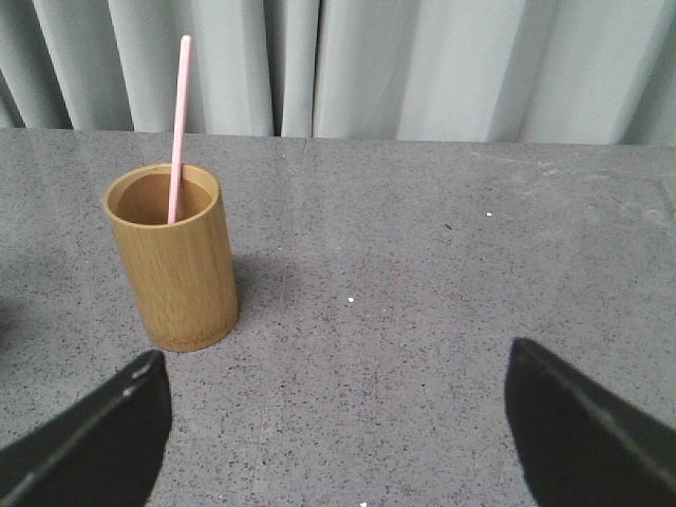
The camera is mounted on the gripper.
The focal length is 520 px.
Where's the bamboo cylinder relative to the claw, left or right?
left
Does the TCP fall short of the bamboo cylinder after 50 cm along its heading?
nope
